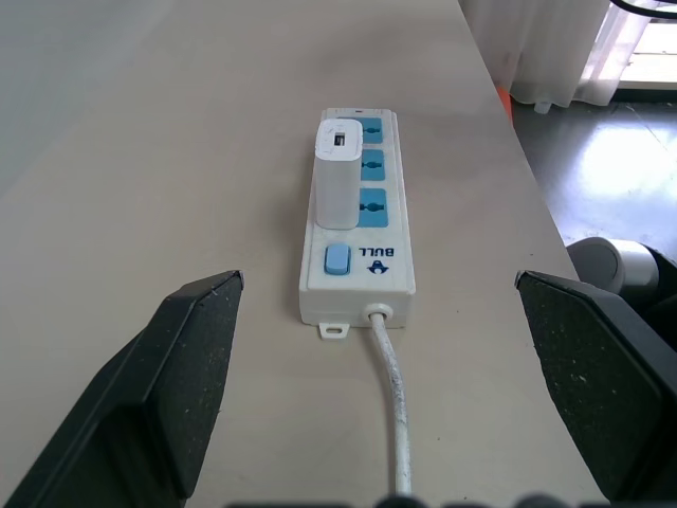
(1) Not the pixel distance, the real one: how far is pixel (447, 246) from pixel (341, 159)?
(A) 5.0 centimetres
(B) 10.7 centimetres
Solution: (B) 10.7 centimetres
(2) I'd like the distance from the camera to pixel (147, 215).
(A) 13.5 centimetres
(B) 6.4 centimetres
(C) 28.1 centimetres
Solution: (C) 28.1 centimetres
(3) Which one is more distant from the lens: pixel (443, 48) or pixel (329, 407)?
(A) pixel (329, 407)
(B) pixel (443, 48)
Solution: (B) pixel (443, 48)
